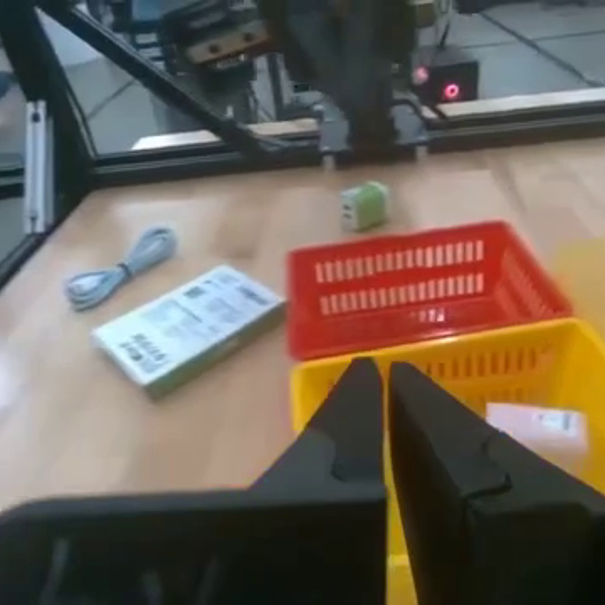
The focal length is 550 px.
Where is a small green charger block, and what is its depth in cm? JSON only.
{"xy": [363, 200], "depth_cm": 49.5}
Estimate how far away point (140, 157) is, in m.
0.699
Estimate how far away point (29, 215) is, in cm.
58.5
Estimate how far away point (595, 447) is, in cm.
27.2
